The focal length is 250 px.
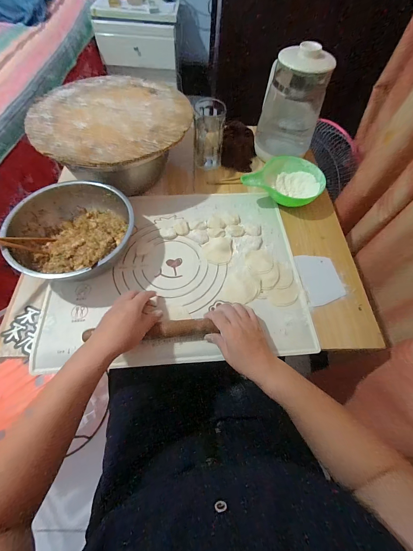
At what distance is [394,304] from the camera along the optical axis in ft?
2.14

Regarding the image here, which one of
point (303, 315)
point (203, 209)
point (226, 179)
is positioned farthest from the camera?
point (226, 179)

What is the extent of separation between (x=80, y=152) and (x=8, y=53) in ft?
3.45

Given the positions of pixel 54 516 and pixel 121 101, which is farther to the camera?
pixel 54 516

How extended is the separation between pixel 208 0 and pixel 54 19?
0.91 metres

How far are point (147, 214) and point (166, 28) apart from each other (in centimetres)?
144.7

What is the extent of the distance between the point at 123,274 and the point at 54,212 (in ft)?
0.69

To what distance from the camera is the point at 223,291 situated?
49.0cm

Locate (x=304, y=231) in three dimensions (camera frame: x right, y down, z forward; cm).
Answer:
(23.3, -10.5, 58.5)

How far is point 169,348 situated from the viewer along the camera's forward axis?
0.43 meters

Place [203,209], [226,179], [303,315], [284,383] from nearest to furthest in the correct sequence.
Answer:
[284,383] < [303,315] < [203,209] < [226,179]

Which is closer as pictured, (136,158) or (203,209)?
(136,158)

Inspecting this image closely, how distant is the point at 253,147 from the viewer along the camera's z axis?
0.70 metres

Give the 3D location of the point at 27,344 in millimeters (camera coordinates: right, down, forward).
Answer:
(-309, 118, 426)

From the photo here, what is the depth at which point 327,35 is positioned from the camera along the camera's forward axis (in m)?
0.82

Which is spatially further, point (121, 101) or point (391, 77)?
point (391, 77)

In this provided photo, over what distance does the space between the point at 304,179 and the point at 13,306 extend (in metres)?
0.70

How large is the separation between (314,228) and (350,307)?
20.5 cm

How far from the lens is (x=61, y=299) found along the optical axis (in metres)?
0.47

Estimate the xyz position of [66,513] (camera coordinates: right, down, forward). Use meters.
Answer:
(-0.407, 0.691, 0.715)

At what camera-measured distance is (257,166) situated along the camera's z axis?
703 millimetres

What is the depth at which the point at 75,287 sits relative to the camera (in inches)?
18.66

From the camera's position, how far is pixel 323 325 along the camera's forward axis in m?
0.47
